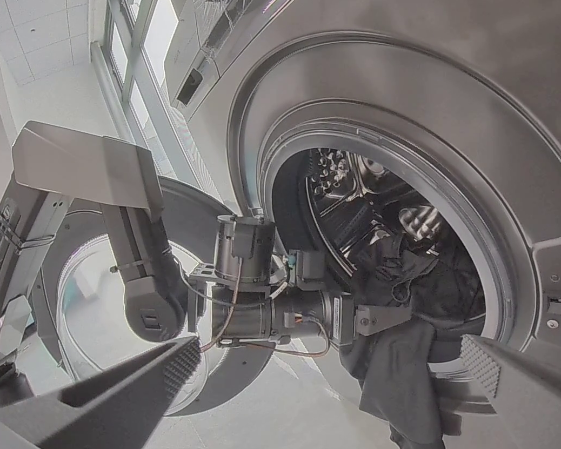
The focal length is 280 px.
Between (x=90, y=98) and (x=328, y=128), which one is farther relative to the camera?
(x=90, y=98)

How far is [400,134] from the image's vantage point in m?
0.165

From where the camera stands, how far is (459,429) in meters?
0.282

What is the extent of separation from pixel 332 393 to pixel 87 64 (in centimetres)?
440.9

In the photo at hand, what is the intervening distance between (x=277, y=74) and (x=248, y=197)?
0.729 feet

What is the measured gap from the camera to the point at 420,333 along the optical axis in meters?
0.313

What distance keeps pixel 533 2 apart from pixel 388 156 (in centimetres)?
12.7

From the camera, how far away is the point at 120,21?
2.032 meters

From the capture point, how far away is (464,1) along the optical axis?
8.6cm

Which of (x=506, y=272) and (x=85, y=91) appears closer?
(x=506, y=272)

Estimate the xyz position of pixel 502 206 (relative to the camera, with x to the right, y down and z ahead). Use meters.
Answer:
(0.129, -0.008, 0.132)

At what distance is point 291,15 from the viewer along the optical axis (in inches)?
6.67

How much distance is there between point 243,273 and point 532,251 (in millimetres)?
224

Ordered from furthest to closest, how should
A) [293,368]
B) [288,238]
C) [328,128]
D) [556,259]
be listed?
[293,368], [288,238], [328,128], [556,259]

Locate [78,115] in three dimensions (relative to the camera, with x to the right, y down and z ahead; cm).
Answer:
(-263.6, -130.4, 308.0)

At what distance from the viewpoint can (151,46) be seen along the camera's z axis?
2.119m

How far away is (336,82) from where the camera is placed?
7.08 inches

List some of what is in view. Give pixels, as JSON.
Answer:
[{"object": "door", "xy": [81, 302]}]
